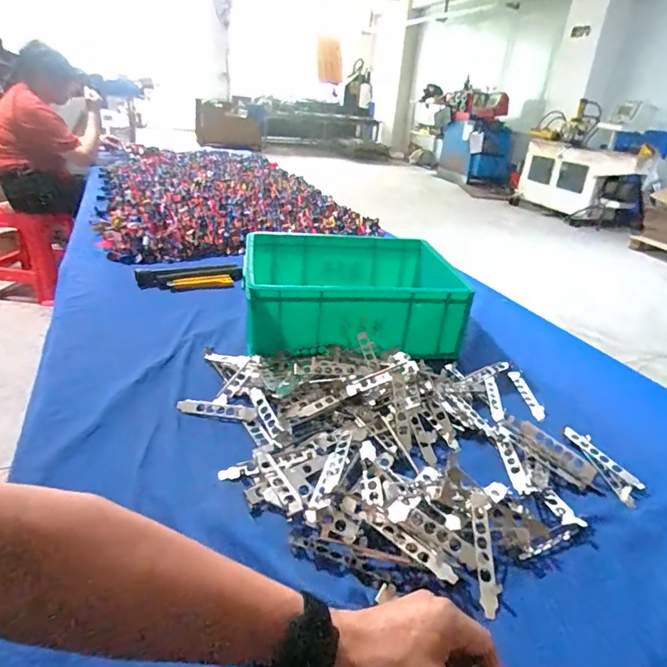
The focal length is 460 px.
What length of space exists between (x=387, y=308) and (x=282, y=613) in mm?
552

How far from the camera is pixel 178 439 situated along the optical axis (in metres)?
0.655

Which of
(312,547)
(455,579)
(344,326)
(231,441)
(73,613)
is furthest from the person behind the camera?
(344,326)

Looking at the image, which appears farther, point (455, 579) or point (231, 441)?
point (231, 441)

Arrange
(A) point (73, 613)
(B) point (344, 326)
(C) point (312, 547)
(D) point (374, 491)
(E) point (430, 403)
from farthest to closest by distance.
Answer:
1. (B) point (344, 326)
2. (E) point (430, 403)
3. (D) point (374, 491)
4. (C) point (312, 547)
5. (A) point (73, 613)

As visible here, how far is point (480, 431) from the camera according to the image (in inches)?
27.47

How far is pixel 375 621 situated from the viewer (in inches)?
14.29

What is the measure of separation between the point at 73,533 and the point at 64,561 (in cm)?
1.6

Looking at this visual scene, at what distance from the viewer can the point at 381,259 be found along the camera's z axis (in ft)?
3.607

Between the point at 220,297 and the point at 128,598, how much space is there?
823 mm

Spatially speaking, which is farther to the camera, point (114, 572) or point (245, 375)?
point (245, 375)

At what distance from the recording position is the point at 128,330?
35.39 inches

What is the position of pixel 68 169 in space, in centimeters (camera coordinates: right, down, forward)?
(-134.1, -83.5, 234.2)

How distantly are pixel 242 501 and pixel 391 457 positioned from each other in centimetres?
20.0

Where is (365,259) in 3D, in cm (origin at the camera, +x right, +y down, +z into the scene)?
(7.7, -17.8, 109.1)

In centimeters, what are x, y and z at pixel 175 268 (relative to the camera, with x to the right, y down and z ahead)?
(-38.9, -16.2, 114.9)

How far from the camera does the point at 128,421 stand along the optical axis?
0.665m

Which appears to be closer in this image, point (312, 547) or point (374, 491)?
point (312, 547)

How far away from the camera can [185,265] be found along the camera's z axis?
1170 millimetres

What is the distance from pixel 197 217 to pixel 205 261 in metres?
0.371

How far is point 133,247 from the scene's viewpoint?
122.4 centimetres

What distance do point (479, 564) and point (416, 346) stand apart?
0.444 metres

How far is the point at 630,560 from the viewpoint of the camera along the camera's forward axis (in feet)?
1.730
